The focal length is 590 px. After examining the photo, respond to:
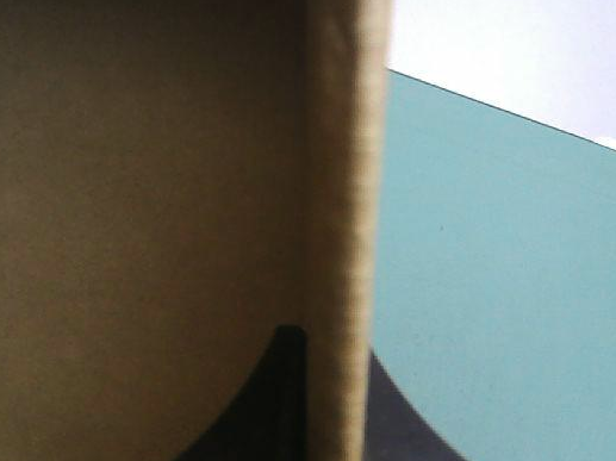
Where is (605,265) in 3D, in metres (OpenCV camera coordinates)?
(0.253, 0.029, 0.503)

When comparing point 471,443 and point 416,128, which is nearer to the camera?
point 471,443

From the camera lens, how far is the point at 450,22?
573 mm

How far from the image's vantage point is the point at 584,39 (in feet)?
1.99

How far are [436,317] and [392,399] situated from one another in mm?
366

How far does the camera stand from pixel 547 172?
0.53 metres

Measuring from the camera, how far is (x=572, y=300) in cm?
48.1

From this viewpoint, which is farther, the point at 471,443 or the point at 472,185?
the point at 472,185

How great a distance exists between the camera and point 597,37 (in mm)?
612

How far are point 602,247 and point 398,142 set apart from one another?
197mm

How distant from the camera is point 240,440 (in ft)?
0.26

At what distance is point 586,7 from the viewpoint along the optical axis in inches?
24.65

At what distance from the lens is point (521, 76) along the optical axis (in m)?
0.57

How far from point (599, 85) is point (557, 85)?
0.05 m

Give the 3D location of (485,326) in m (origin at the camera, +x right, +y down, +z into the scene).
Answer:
(0.136, 0.074, 0.452)

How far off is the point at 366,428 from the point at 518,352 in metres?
0.41
